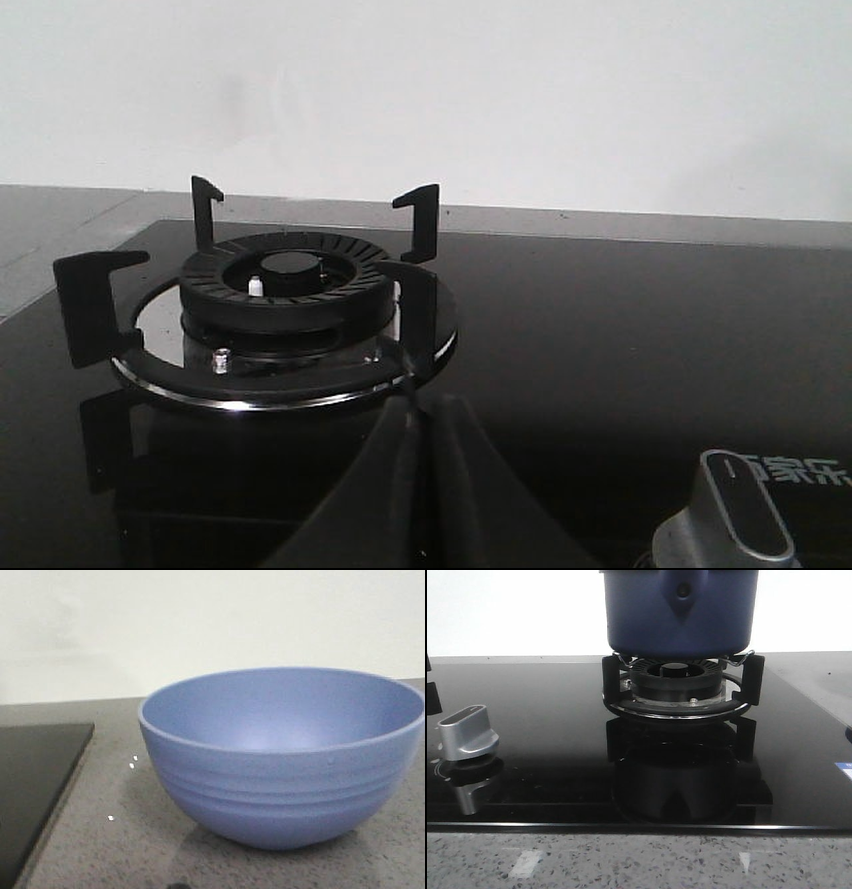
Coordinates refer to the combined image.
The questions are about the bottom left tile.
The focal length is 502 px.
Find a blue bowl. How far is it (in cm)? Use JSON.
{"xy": [286, 752], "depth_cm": 20.5}
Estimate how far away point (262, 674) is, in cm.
33.9
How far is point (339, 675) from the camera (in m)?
0.317
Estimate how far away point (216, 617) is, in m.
0.548
